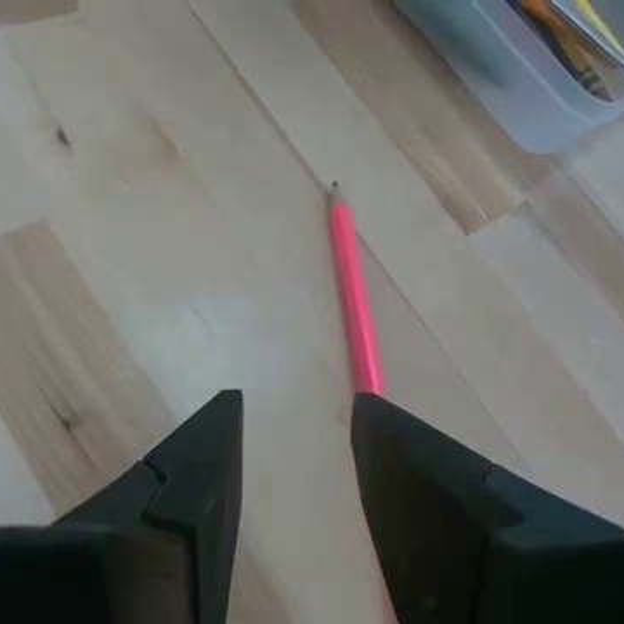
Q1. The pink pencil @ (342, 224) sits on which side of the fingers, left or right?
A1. From what I can see, right.

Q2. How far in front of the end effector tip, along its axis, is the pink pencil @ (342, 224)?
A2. It's 10.6 cm.

